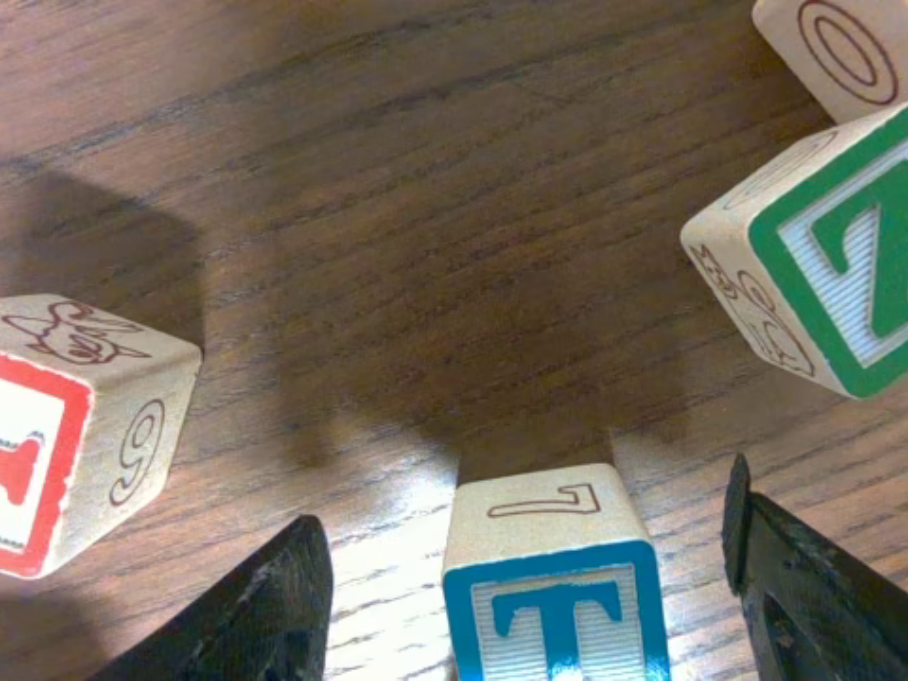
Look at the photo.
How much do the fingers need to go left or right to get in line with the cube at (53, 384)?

59 mm left.

